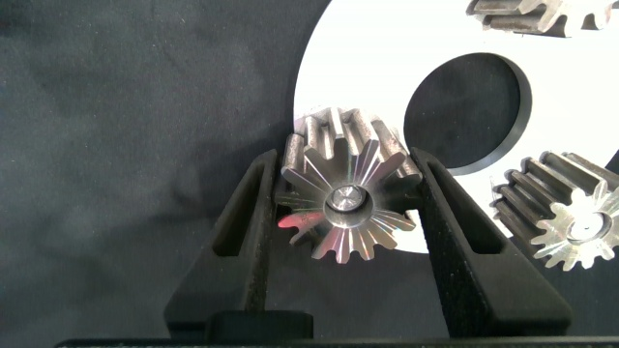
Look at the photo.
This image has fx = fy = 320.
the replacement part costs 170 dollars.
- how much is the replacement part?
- the replacement part costs 170 dollars.
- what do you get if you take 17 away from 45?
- 45 minus 17 is 28.
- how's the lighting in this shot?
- it's uneven, with bright glare on the white surface and a darker area on the left.
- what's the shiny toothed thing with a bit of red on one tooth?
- a metal gear
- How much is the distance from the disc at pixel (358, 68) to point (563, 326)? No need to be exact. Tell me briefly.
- The disc at pixel (358, 68) and point (563, 326) sit about 9 centimeters from each other.
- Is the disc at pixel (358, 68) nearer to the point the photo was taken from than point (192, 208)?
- Yes
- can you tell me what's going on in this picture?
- a black two-fingered gripper is around a shiny metal gear, with more gears and a white round plate with a hole on a dark surface.
